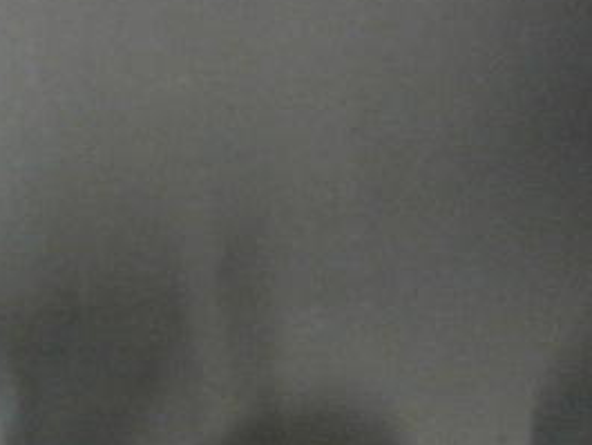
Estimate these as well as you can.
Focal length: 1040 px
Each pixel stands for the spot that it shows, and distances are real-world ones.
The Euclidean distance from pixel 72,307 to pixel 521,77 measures 2.7 inches.
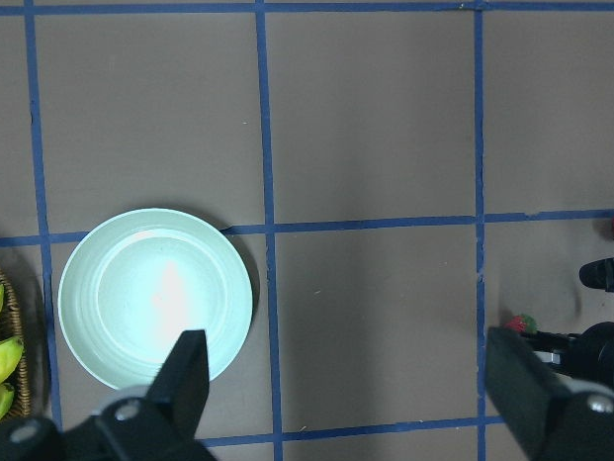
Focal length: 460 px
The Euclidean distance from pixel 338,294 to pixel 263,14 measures 12.4 inches.
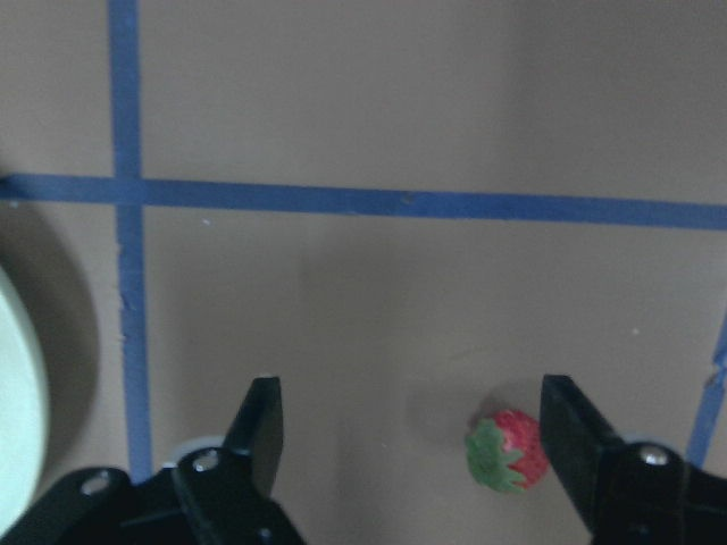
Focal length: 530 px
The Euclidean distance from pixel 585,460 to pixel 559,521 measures 5.7 inches.
